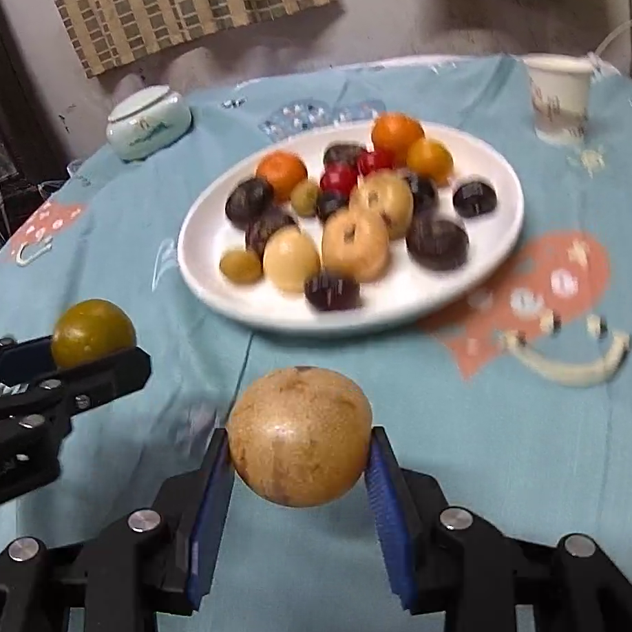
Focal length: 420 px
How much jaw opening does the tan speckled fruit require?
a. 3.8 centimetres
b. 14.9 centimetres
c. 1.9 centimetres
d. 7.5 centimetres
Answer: a.
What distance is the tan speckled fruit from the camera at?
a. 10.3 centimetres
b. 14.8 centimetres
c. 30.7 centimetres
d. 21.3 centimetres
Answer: a.
